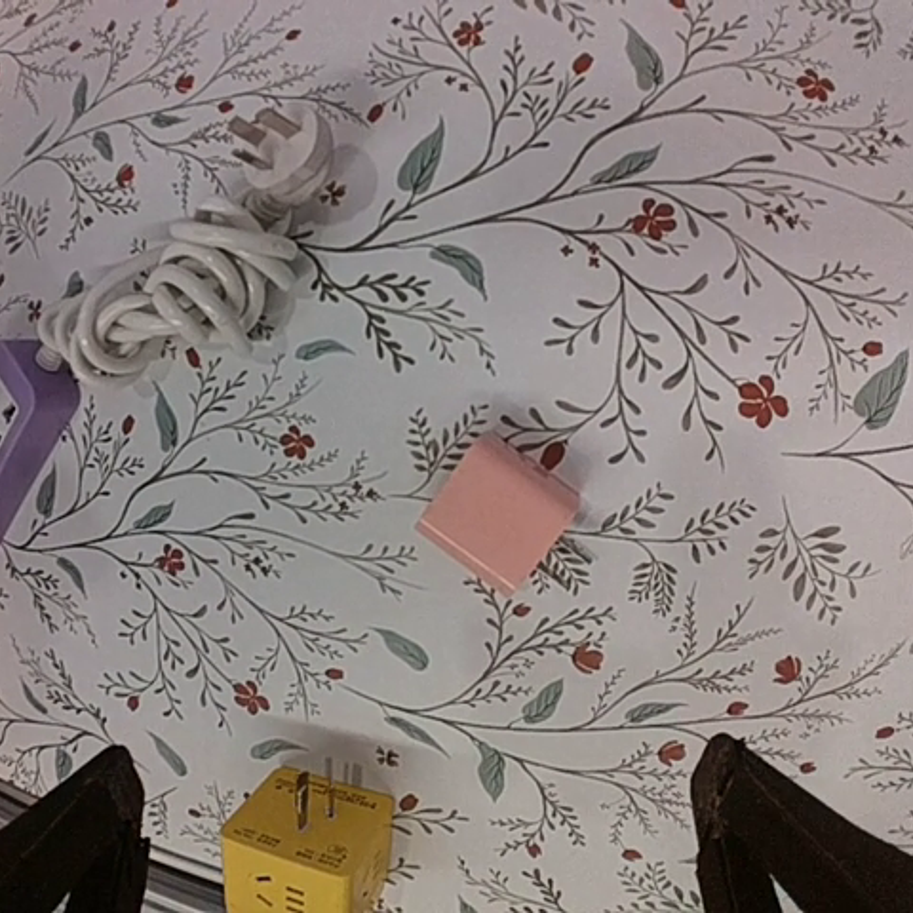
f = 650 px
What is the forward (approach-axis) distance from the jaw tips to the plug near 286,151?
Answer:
16.6 centimeters in the pointing direction.
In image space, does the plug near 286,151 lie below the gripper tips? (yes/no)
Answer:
No.
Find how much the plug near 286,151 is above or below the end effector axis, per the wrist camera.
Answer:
Around 9.6 centimeters up, I think.
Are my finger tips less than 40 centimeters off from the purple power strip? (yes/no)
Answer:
Yes
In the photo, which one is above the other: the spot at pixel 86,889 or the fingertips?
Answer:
In the photo, the fingertips are above the spot at pixel 86,889.
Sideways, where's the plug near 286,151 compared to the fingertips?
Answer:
Something like 4.3 centimeters to the left.
